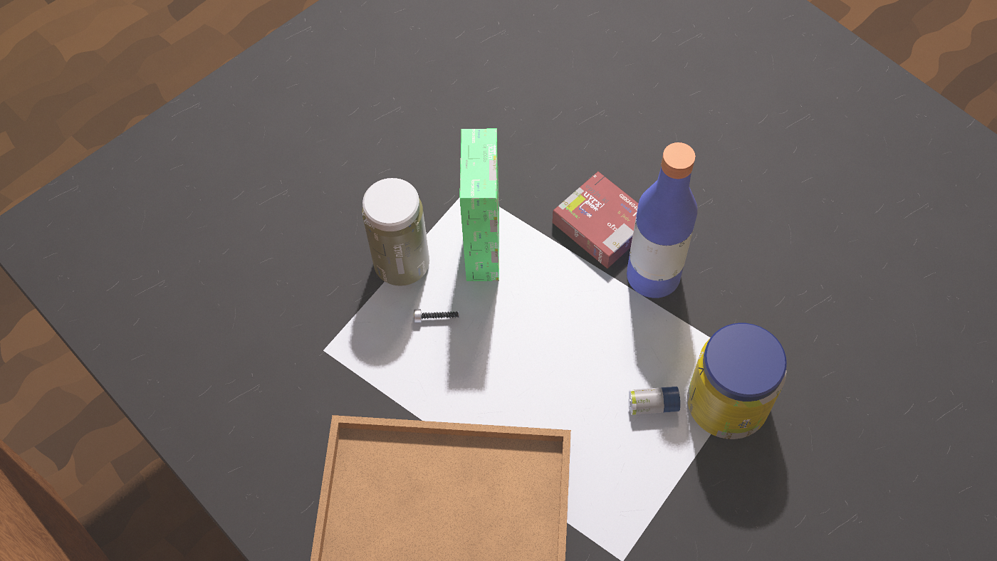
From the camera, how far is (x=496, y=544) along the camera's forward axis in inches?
44.73

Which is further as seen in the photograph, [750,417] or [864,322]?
[864,322]

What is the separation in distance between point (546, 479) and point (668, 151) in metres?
0.35

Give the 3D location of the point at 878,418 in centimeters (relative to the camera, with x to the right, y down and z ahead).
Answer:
(39.6, 14.3, 119.7)

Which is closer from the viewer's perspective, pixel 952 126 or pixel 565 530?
pixel 565 530

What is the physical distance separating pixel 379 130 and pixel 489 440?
16.46 inches

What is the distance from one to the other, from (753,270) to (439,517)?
1.458 ft

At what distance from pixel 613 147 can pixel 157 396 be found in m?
0.59

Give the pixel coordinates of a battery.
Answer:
(654, 400)

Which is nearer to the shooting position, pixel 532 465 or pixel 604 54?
pixel 532 465

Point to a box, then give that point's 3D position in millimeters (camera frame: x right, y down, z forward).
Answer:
(480,203), at (-18, -76, 1140)

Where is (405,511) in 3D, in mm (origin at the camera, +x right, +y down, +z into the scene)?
(-93, 232, 1154)

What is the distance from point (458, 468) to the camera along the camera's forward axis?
1.18 meters

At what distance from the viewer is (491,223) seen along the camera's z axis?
1.17m

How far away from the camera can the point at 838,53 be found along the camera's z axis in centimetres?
142.9

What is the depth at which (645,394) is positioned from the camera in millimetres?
1186

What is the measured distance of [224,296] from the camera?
1.28m

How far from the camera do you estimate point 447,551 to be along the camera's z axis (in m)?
1.13

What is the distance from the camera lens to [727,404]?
3.641ft
